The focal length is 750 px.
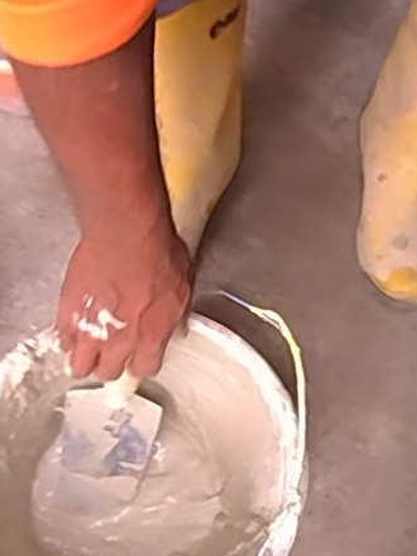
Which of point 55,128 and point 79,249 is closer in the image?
point 55,128

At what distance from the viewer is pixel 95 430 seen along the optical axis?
72.7 cm

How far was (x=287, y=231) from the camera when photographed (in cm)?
92.4

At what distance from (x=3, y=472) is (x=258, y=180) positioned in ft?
1.55

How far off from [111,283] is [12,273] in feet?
1.22

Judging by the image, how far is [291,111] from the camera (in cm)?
99.1

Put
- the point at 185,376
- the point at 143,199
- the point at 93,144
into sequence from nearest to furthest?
the point at 93,144, the point at 143,199, the point at 185,376

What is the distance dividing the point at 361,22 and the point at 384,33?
44 millimetres

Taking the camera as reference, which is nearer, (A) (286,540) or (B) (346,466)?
(A) (286,540)

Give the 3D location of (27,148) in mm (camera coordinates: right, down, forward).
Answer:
(-228, -163, 929)

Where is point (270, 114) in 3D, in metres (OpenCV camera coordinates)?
(0.082, -0.216, 0.984)

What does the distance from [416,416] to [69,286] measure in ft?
1.54

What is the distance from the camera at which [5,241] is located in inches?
34.40

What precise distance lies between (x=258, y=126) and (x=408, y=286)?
0.28 meters

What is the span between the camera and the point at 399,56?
0.81 metres

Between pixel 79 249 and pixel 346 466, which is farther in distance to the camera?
pixel 346 466

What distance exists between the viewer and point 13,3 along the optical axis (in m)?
0.33

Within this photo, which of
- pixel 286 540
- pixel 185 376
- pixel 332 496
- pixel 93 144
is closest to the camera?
pixel 93 144

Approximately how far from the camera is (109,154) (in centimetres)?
42.5

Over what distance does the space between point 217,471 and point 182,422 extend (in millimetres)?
60

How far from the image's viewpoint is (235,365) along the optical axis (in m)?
0.67

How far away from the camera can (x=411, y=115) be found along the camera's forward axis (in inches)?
31.69

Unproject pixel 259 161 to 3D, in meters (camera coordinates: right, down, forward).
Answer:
(0.064, -0.148, 0.947)
